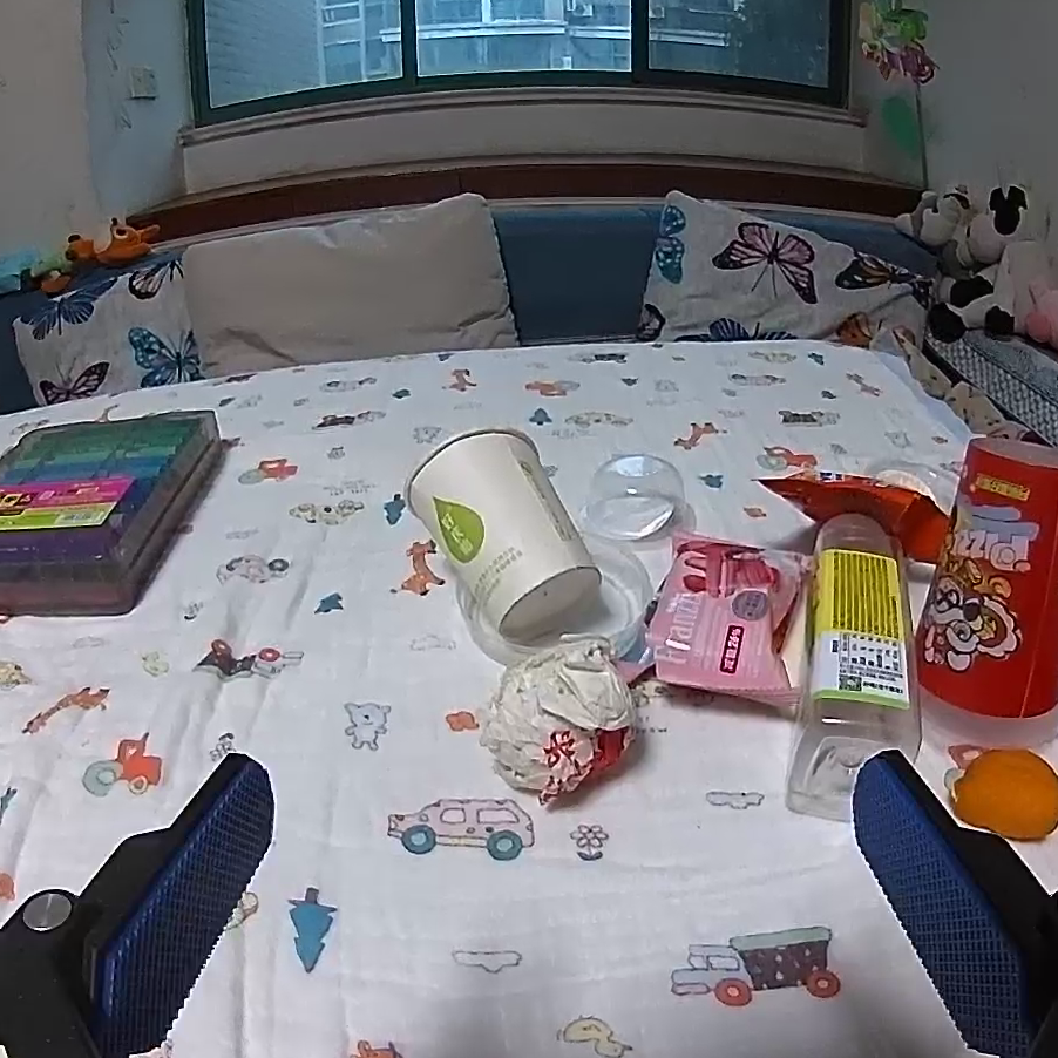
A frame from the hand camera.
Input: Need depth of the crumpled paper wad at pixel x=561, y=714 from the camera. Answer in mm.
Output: 244
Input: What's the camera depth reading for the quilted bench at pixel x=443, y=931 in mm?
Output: 221
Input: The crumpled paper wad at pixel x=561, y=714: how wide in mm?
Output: 57
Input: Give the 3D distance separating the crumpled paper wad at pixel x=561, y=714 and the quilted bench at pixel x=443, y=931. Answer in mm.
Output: 87
